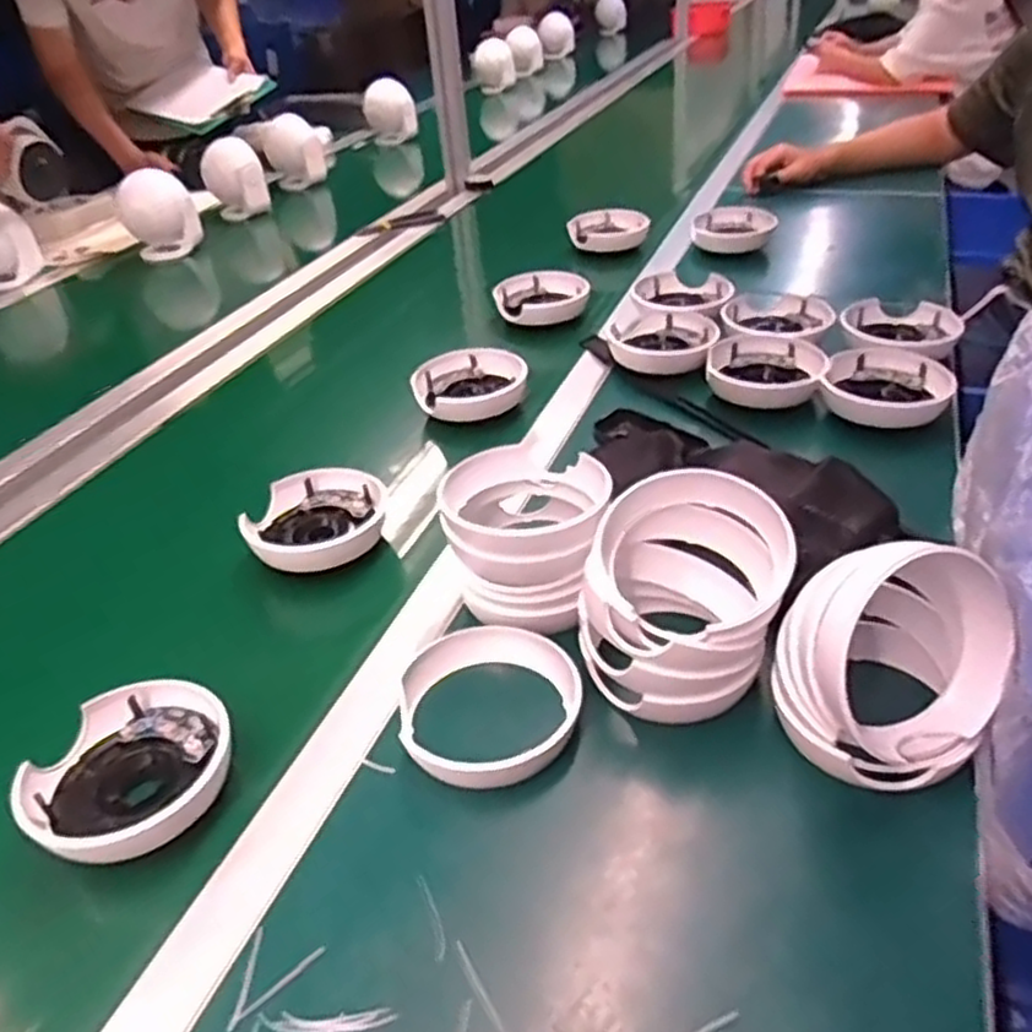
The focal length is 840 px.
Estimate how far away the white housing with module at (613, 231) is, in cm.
122.6
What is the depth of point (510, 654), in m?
0.519
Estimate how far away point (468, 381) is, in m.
0.856
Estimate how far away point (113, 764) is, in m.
0.483
